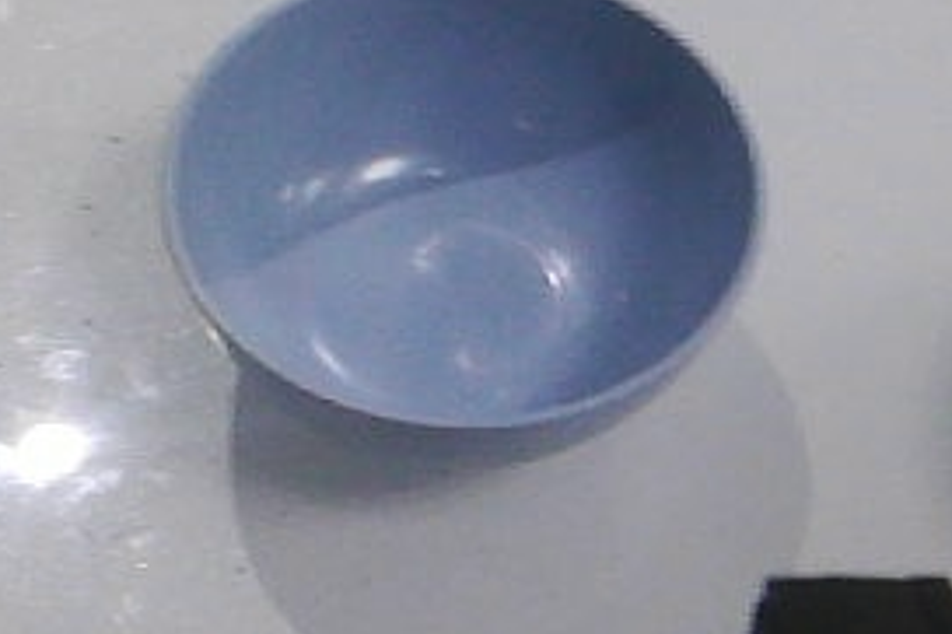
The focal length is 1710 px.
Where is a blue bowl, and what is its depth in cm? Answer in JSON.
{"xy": [467, 190], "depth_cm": 44.0}
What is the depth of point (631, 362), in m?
0.393
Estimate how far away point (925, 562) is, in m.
0.389
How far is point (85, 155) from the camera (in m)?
0.458
